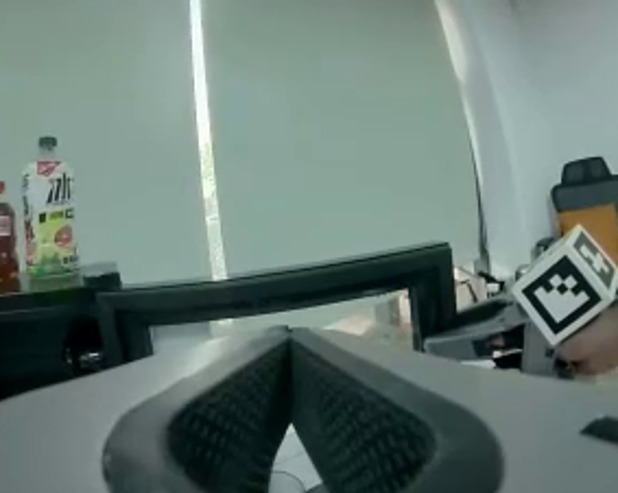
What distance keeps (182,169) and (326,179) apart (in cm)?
61.3

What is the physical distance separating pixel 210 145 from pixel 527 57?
8.771 ft

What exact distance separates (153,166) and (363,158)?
3.088ft

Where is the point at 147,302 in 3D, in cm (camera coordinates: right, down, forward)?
(-16.8, 6.4, 33.3)

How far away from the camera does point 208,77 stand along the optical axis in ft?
3.644

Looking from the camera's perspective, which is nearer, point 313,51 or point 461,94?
point 313,51

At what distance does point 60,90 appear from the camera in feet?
2.771

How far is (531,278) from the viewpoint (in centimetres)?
29.0

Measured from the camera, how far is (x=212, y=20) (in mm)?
1096

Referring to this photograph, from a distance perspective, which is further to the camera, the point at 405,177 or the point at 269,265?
the point at 405,177

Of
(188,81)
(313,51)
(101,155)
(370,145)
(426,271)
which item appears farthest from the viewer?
(370,145)

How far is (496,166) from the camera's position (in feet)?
6.434

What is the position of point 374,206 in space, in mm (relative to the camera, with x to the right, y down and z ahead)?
(311, -185, 1555)

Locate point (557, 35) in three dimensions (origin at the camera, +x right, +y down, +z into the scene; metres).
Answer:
(2.073, -1.558, 1.990)

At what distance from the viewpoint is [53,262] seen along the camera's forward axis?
1.402 ft

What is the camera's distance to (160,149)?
1.044m

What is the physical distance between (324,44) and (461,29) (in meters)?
1.192

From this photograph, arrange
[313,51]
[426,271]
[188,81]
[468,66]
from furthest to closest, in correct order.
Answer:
[468,66]
[313,51]
[188,81]
[426,271]

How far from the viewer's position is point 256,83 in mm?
1214

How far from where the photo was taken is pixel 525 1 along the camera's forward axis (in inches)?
81.70

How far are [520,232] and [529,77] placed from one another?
1307mm

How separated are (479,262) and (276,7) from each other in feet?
6.296

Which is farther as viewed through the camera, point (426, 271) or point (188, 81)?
point (188, 81)
